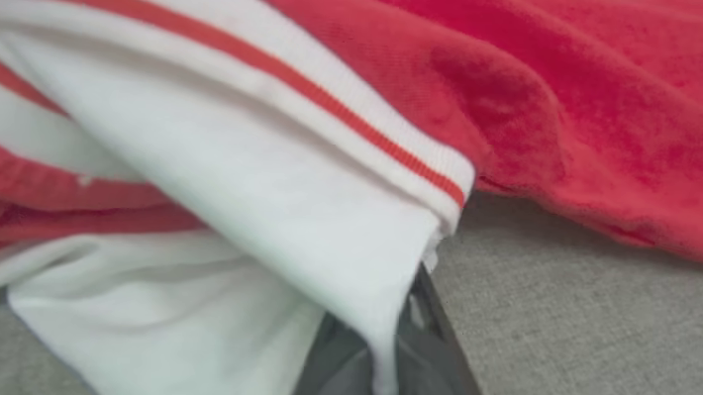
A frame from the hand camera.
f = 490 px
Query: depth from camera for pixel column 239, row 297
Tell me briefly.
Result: Roughly 4.3 in.
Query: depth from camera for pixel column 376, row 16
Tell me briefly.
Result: Roughly 3.9 in.
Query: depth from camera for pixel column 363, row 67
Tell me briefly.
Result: Roughly 3.8 in.
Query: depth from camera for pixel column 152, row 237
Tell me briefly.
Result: Roughly 4.4 in.
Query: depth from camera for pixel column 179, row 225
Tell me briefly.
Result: Roughly 4.4 in.
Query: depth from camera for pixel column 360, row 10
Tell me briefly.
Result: Roughly 3.8 in.
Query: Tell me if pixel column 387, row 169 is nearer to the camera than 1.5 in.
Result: No.
